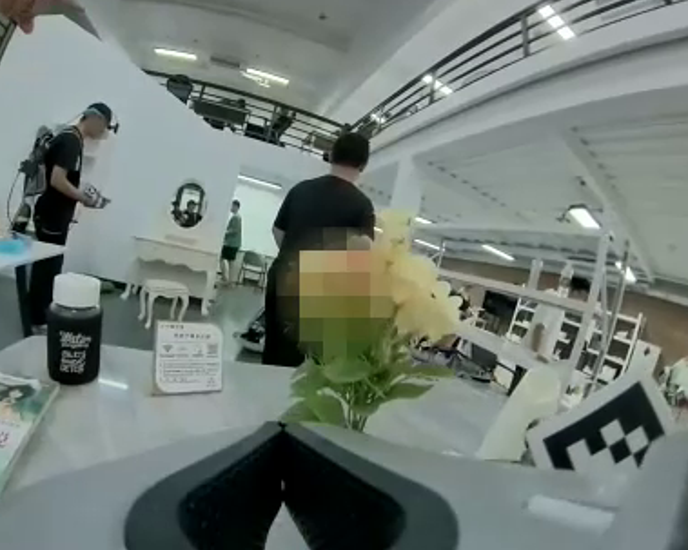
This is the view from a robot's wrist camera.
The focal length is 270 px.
Find the distance between point (358, 55) and the camera. Use meters. A rough figure will do.

The camera's distance to point (358, 55) comes out to 5.3 meters.

What depth does the camera see the flowers at (398, 311) at in meters? A rough figure will do.

The depth of the flowers at (398, 311) is 0.2 meters.

Depth to point (345, 42), please. Use meters. A rough figure will do.

Relative to the camera, point (345, 42) sits at a depth of 5.3 meters.

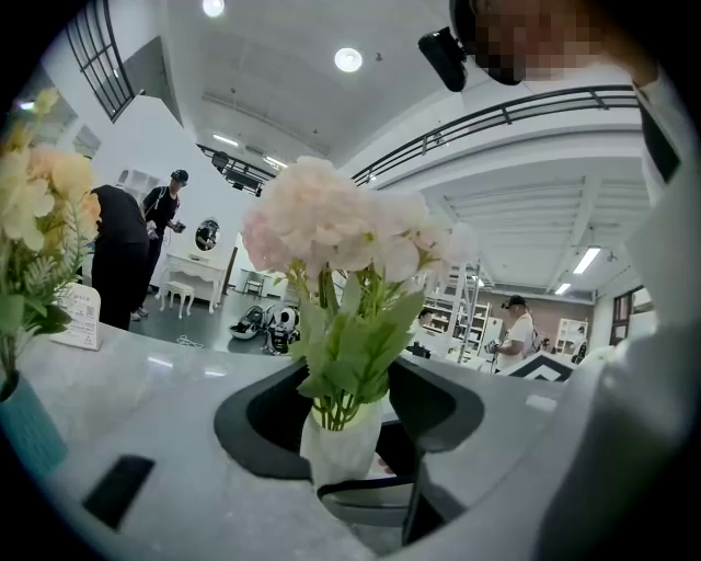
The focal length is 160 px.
Find the distance between point (466, 198) and the camera. Use meters. A rough figure will do.

The camera's distance to point (466, 198) comes out to 2.0 meters.

What depth does the camera see point (342, 160) at in meters? A rough figure will do.

The depth of point (342, 160) is 4.9 meters.

Depth to point (261, 363), please. Use meters. A rough figure will do.

Relative to the camera, point (261, 363) sits at a depth of 0.4 meters.

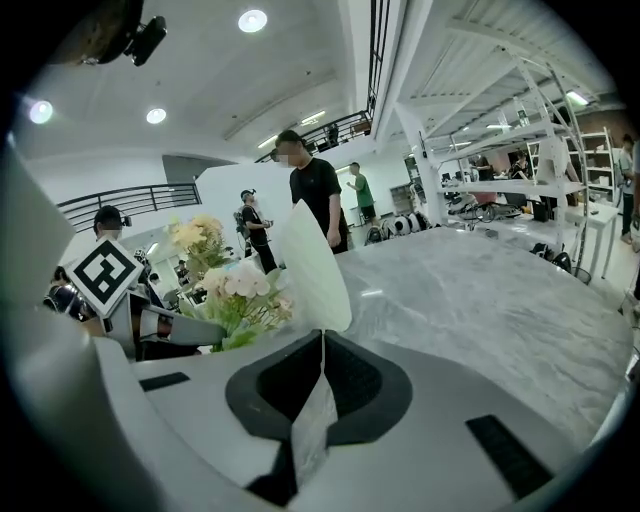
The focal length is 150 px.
Find the distance between point (369, 328) and the camera. Use meters. A rough figure will do.

The camera's distance to point (369, 328) comes out to 0.2 meters.

What depth does the camera see the cream vase at (312, 263) at in meters? A rough figure will do.

The depth of the cream vase at (312, 263) is 0.2 meters.

Depth to point (302, 260), please. Use meters. A rough figure will do.

Relative to the camera, point (302, 260) sits at a depth of 0.2 meters.

